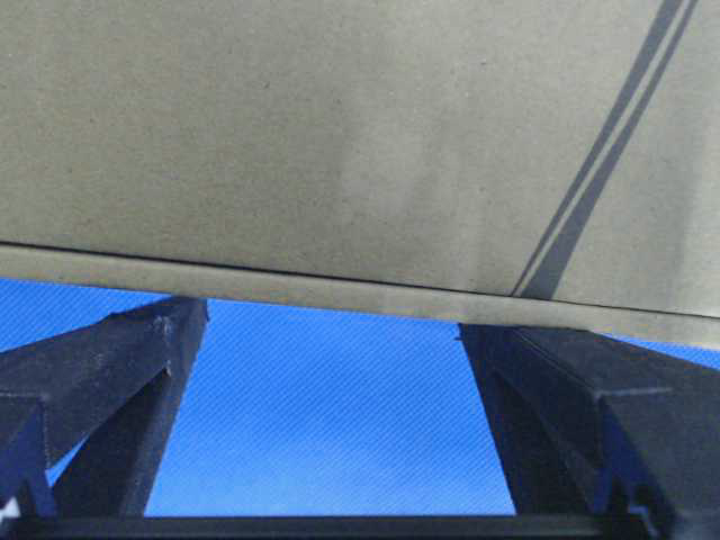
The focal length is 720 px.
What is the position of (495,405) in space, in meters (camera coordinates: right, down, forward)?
(0.028, 0.027, 0.138)

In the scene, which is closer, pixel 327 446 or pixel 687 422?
pixel 687 422

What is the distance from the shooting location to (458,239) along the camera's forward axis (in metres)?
0.122

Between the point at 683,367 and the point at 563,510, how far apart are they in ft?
0.117

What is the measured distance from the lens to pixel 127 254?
0.122 m

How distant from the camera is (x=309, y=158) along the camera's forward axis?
4.69 inches

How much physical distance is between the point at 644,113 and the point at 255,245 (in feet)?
0.225

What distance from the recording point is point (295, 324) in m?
0.203

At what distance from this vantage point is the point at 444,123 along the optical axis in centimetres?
11.9

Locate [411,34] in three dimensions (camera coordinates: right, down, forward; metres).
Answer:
(0.010, -0.037, 0.116)

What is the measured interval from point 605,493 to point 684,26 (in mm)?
76

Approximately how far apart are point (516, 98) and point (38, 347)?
88mm

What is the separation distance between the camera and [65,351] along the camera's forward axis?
11.3 cm

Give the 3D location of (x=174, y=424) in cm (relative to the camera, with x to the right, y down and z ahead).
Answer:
(-5.0, 4.7, 20.8)

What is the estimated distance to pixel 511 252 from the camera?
0.123 metres

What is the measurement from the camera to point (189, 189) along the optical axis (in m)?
0.120

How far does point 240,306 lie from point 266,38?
0.100 metres

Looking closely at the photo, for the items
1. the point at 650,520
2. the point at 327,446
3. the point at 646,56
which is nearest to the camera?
the point at 650,520

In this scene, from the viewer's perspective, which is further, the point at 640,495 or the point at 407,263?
the point at 407,263

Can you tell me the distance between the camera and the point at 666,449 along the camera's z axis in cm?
8.8

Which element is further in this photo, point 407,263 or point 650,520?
point 407,263

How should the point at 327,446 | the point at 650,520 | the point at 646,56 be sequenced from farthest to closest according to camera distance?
the point at 327,446 > the point at 646,56 > the point at 650,520

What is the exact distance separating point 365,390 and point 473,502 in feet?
0.159
